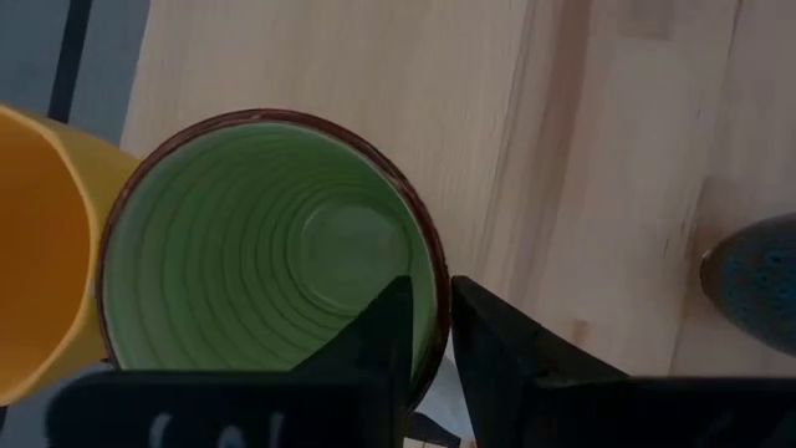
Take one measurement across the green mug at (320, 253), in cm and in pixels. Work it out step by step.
True span: about 8.4 cm
Edge pixels: (105, 228), (445, 268)
Apparent span = sqrt((445 - 105)^2 + (268 - 228)^2) = 342 px
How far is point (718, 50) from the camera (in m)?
0.33
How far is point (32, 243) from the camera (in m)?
0.15
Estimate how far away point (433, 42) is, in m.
0.20
